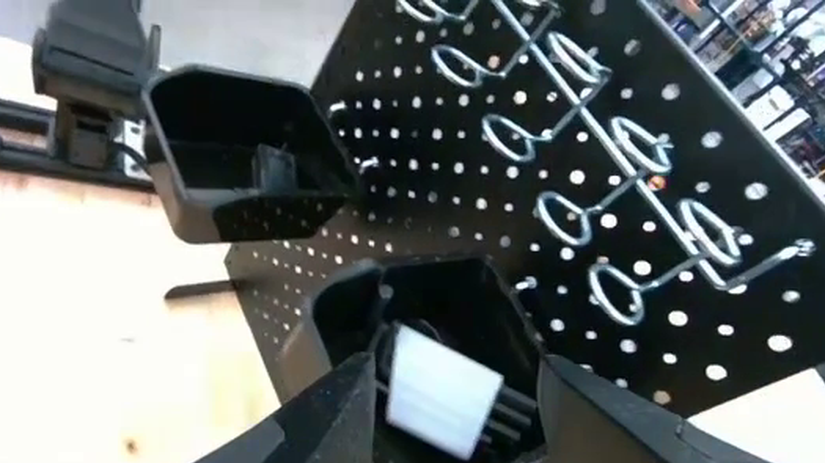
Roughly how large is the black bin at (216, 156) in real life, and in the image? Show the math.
Real span ≈ 12.3 cm
Opposite edges: (147, 157), (340, 147)
Apparent span = √((340 − 147)² + (157 − 147)²) = 193 px
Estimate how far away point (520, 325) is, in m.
0.274
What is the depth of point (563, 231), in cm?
26.0
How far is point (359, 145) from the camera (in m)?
0.358
